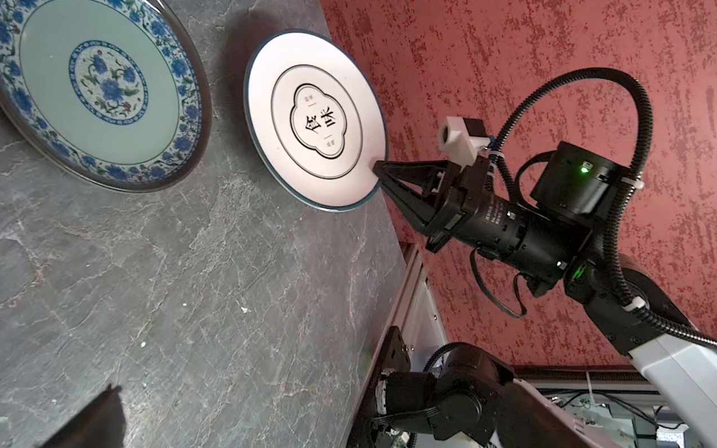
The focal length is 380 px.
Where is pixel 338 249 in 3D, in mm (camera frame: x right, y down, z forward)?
(-28, 29, 488)

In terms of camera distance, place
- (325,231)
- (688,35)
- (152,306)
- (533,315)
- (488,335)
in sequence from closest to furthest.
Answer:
(152,306)
(325,231)
(688,35)
(533,315)
(488,335)

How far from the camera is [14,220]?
0.177m

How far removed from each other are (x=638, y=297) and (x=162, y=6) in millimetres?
435

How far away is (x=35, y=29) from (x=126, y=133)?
0.072 m

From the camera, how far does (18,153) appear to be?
0.181m

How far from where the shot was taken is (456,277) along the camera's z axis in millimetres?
779

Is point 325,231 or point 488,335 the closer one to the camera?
point 325,231

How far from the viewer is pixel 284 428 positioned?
0.345 m

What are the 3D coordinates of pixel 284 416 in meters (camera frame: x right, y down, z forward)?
(-0.068, 0.158, 0.348)

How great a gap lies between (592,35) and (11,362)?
694 mm

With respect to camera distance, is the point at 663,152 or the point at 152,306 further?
the point at 663,152

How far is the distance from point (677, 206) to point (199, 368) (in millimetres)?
684

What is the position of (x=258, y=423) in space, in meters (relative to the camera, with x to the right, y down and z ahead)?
(-0.084, 0.151, 0.317)

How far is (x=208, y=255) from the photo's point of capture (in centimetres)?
29.3

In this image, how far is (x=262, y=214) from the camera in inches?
14.20

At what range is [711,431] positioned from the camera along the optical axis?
34.2 cm

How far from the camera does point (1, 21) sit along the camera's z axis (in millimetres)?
172

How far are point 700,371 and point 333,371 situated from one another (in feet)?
1.008

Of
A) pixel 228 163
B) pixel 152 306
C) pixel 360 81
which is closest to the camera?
pixel 152 306

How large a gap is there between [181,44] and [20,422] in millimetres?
247

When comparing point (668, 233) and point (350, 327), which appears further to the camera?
point (668, 233)

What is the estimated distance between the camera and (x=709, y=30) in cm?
52.2
